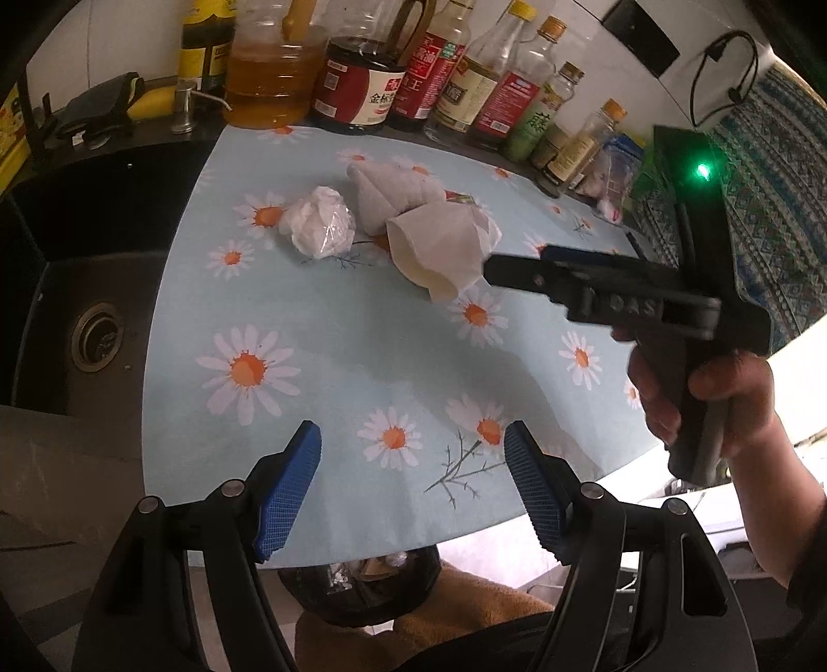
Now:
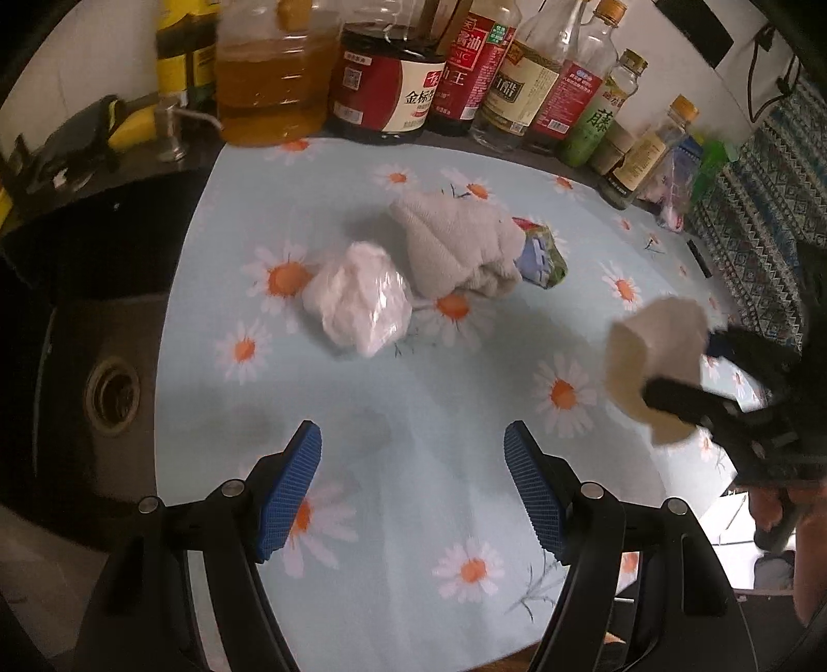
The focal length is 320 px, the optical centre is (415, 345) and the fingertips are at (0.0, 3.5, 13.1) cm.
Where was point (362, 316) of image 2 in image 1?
[319, 229]
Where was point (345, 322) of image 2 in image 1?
[307, 235]
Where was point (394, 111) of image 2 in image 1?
[360, 109]
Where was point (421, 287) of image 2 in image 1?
[365, 227]
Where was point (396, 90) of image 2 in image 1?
[364, 92]
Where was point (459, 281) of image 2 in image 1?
[390, 216]
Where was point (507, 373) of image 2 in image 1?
[427, 293]
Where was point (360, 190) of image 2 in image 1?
[327, 165]
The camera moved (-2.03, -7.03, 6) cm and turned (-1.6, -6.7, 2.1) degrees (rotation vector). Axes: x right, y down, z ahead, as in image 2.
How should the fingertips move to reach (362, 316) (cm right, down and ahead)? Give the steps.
In image 1: (319, 229)
Lens distortion: too large to triangulate
Depth ≈ 14.8 cm
Right of the camera = (x − centre x) × depth / focal length = (362 − 415) × 14.8 / 320 = -2.5 cm
Down from the camera = (y − centre y) × depth / focal length = (316 − 345) × 14.8 / 320 = -1.3 cm
From the fingertips = (right, down, depth) − fingertips = (-2.5, -1.3, 14.8) − (0.0, 3.5, 13.1) = (-2.5, -4.8, 1.7) cm
Would the fingertips close on that exact spot? no
